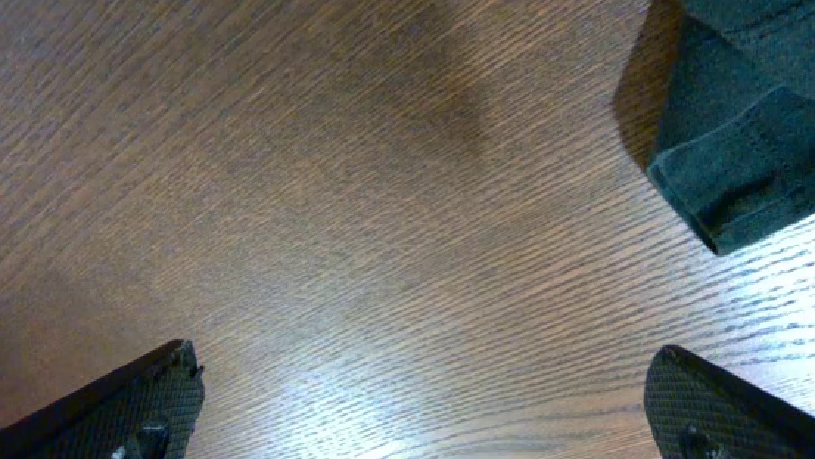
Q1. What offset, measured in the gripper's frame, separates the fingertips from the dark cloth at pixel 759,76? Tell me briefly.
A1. Approximately 7.7 cm to the right, 5.0 cm up and 3.8 cm forward.

